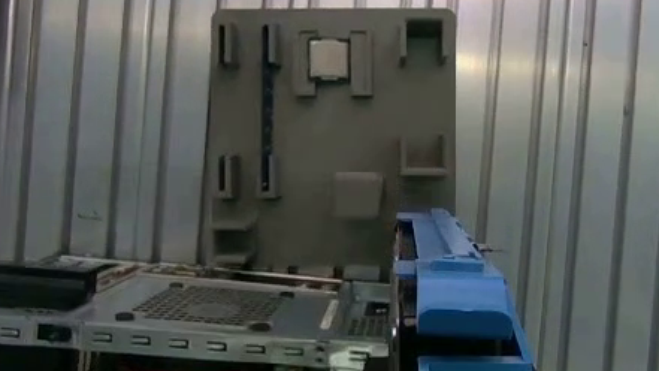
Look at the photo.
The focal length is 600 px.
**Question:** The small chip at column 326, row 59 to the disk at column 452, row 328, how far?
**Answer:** 40.7cm

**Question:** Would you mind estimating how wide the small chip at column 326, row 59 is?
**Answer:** 3.2cm

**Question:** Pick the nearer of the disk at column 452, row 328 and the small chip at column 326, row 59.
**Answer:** the disk

